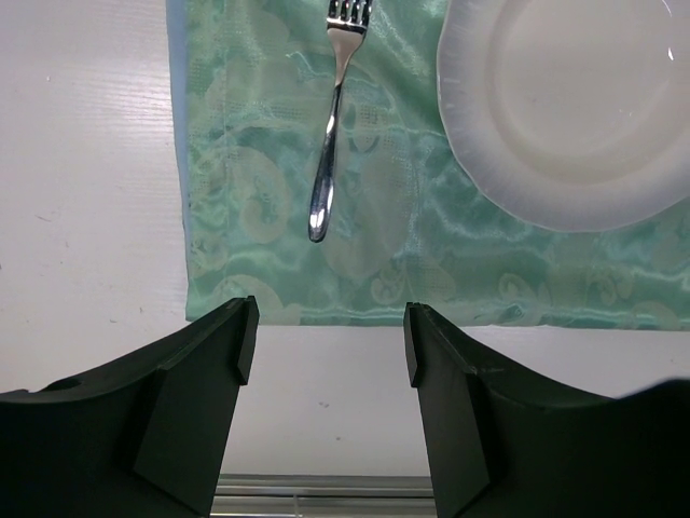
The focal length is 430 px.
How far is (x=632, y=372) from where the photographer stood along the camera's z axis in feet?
1.231

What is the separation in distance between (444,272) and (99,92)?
10.82 inches

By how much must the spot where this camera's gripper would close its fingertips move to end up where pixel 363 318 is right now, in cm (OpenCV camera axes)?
(2.1, 2.7, 18.5)

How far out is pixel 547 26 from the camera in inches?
10.57

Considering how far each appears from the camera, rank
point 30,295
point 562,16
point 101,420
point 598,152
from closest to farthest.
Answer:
point 101,420, point 562,16, point 598,152, point 30,295

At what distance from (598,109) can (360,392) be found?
28.4cm

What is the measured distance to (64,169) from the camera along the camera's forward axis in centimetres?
29.9

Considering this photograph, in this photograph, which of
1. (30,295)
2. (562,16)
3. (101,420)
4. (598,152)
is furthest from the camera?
(30,295)

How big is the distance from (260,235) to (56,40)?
0.180 metres

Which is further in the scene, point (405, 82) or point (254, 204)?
point (254, 204)

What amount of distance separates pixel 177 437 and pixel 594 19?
327mm

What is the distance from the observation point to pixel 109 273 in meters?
0.328

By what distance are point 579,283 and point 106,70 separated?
1.236 feet

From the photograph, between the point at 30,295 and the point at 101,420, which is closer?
the point at 101,420

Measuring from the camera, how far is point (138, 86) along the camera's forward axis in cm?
28.2

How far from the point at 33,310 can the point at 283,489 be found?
0.275m

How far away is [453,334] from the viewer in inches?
4.38

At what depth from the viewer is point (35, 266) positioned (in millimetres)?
324

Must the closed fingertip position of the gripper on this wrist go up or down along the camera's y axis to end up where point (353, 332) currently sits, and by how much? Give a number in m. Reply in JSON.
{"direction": "down", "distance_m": 0.041}

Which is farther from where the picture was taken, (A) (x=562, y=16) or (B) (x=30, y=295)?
(B) (x=30, y=295)

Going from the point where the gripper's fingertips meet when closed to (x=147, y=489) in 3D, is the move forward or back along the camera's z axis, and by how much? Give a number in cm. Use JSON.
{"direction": "back", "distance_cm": 7.2}

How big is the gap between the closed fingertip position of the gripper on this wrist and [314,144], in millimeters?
175

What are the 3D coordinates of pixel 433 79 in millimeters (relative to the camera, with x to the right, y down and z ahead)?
(59, -123, 281)

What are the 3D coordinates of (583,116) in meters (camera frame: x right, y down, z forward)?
(0.164, -0.101, 0.288)

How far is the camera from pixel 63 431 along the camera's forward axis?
0.177 feet

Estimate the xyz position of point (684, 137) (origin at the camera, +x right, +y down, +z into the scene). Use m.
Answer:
(0.223, -0.082, 0.275)

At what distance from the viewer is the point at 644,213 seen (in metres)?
0.281
